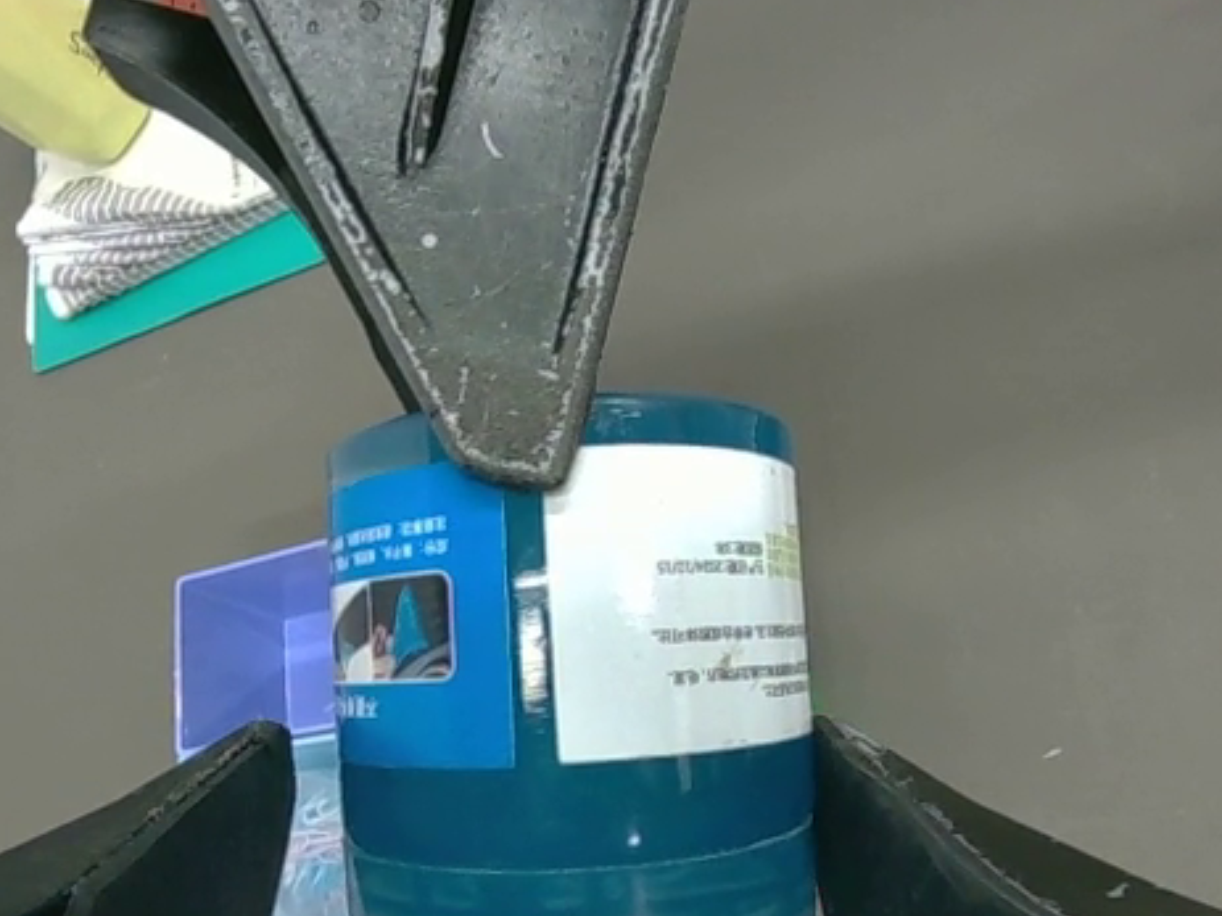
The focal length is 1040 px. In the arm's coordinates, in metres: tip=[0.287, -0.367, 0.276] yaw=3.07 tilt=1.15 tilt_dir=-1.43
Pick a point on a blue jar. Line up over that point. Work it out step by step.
Blue jar: pixel (579, 782)
Where the gripper would land: (542, 746)
Error right in the picture ~ 0.020 m
Error up in the picture ~ -0.008 m
Picture right, in the arm's axes = (cos(yaw), sin(yaw)) = (cos(3.07), sin(3.07)) = (-0.997, 0.072)
Picture up, in the arm's axes = (-sin(yaw), cos(yaw)) = (-0.072, -0.997)
Move = error right * picture right + error up * picture up = 0.020 * (-0.997, 0.072) + (-0.008) * (-0.072, -0.997) = (-0.019, 0.009) m
Target = tip + move = (0.287, -0.367) + (-0.019, 0.009) = (0.268, -0.358) m
Length of the move = sqrt((-0.019)**2 + 0.009**2) = 0.021 m
Lined up before moving (within 0.02 m)? 0.021 >= 0.02, so no
